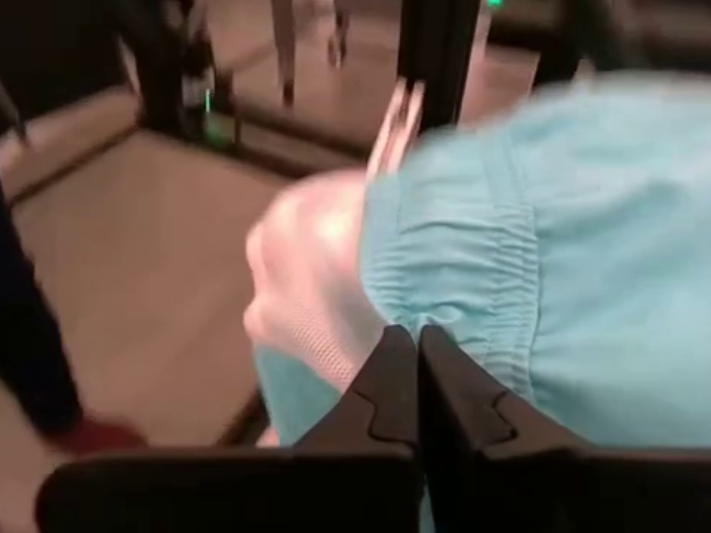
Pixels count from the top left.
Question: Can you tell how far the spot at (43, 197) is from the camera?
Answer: Approximately 167.1 cm

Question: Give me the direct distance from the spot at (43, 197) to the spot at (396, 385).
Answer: Approximately 194.8 cm

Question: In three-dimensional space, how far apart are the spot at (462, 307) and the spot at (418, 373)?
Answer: Approximately 4.6 cm

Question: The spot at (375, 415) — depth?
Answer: Approximately 6.5 cm

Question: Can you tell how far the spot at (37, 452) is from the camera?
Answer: Approximately 103.3 cm

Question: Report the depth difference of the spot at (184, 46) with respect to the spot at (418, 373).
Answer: Approximately 32.3 cm

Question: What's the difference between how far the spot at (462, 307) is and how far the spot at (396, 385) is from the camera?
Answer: Approximately 5.0 cm

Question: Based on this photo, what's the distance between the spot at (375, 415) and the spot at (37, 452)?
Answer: Approximately 124.5 cm

